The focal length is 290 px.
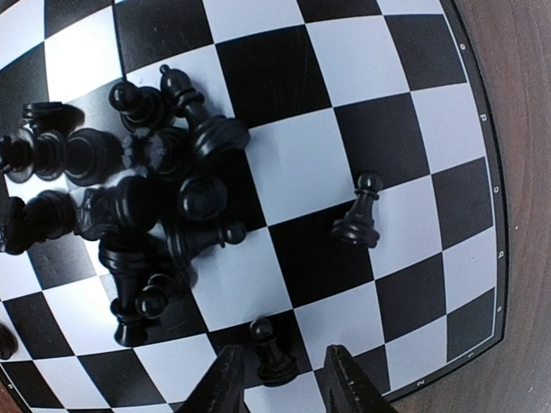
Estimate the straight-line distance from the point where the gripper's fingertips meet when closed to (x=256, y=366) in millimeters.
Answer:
16

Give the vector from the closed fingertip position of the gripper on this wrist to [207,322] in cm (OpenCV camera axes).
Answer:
(-2.8, -1.3, 0.4)

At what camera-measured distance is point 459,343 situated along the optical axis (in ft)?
0.37

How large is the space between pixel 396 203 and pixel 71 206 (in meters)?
0.12

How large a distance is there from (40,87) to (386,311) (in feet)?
0.52

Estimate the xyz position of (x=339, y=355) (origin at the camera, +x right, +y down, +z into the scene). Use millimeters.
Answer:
(19, 48, 83)

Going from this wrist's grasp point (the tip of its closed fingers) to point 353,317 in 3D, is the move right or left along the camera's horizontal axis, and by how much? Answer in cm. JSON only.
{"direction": "right", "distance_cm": 2.6}

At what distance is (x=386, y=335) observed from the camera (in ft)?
0.35

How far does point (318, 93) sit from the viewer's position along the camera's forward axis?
0.298 feet

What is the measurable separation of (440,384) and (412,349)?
0.213 ft

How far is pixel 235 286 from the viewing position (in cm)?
9.6

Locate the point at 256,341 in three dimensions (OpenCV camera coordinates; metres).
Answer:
(-0.008, 0.048, 0.096)

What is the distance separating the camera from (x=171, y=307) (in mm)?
94

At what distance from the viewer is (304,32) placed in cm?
8.8

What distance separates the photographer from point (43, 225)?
73 mm

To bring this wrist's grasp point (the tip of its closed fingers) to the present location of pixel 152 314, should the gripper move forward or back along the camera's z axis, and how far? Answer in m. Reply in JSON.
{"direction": "back", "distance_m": 0.021}

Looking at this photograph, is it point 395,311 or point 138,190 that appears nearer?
point 138,190

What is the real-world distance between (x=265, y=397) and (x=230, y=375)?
0.133 ft

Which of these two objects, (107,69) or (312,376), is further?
(312,376)

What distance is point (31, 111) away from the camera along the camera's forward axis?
6.8 centimetres

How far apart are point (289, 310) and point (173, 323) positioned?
4.2 cm

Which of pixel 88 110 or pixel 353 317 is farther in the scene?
pixel 353 317

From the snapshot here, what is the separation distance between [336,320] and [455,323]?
0.06 m

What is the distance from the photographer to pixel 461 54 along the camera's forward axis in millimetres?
95

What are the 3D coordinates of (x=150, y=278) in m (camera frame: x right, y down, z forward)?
(-0.040, 0.023, 0.083)
